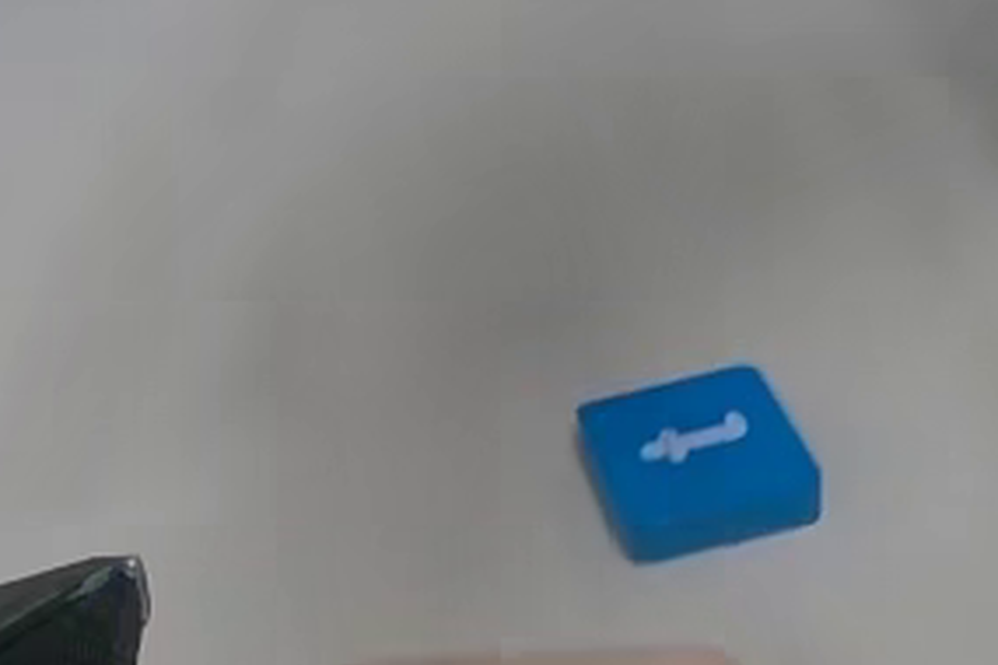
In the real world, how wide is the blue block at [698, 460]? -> 3.3 centimeters
